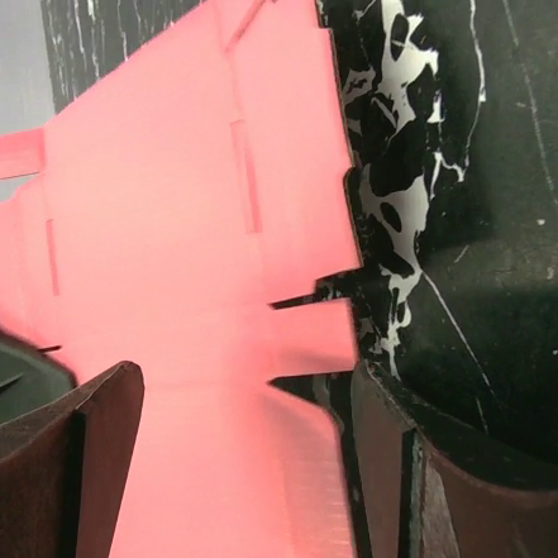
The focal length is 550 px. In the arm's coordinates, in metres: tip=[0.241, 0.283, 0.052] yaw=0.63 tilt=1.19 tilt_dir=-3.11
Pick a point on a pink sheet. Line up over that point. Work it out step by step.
Pink sheet: at (175, 224)
Where the gripper would land: (299, 362)
Offset right in the picture ~ -0.057 m
Offset up in the picture ~ 0.033 m
Picture right, in the arm's axes = (cos(yaw), sin(yaw)) = (cos(0.63), sin(0.63)) = (0.808, 0.589)
Picture up, in the arm's axes = (-sin(yaw), cos(yaw)) = (-0.589, 0.808)
Move = offset right * picture right + offset up * picture up = -0.057 * (0.808, 0.589) + 0.033 * (-0.589, 0.808) = (-0.065, -0.007) m
New position = tip + move = (0.241, 0.283) + (-0.065, -0.007) = (0.176, 0.276) m
Distance to move = sqrt((-0.065)**2 + (-0.007)**2) = 0.065 m
Lined up already (within 0.02 m)? 0.065 >= 0.02, so no
